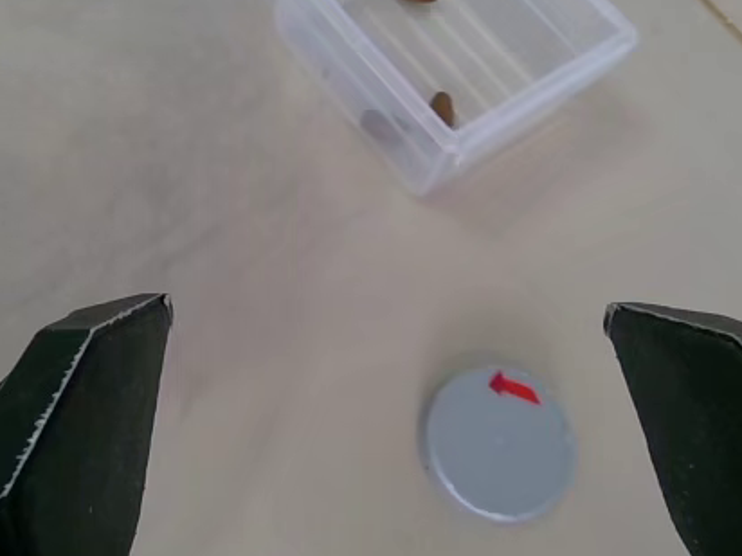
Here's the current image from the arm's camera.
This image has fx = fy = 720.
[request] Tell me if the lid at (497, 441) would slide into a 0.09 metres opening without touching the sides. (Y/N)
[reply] Y
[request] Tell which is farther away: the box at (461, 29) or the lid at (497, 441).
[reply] The box
